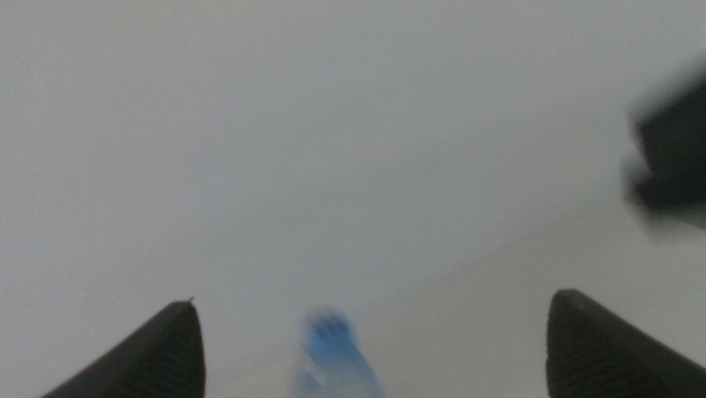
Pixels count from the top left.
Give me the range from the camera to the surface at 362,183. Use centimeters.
Around 57 cm.
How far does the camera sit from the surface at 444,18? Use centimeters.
Estimated at 55 cm.
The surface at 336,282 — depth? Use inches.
24 in or so.
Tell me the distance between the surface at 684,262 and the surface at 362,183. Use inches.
Just about 15 in.
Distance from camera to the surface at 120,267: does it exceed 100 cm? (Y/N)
N
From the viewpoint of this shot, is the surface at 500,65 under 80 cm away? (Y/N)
Y
